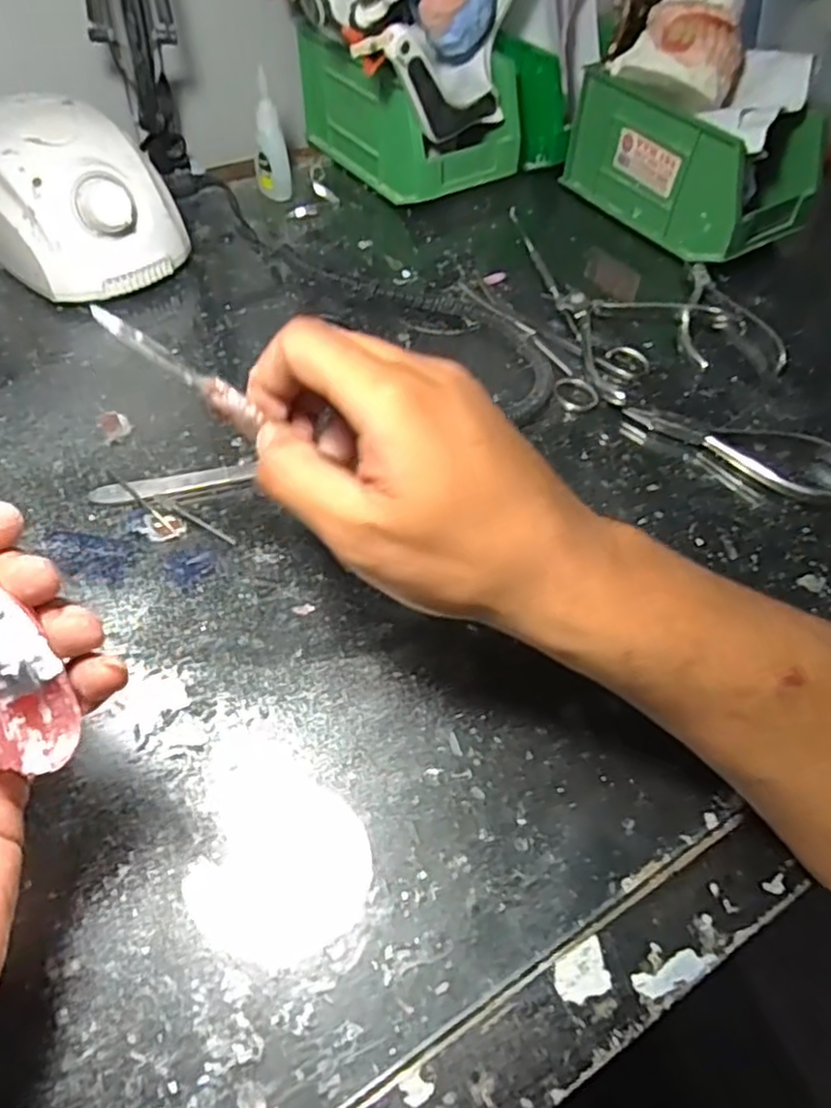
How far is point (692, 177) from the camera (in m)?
0.490
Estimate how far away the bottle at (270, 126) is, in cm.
52.0
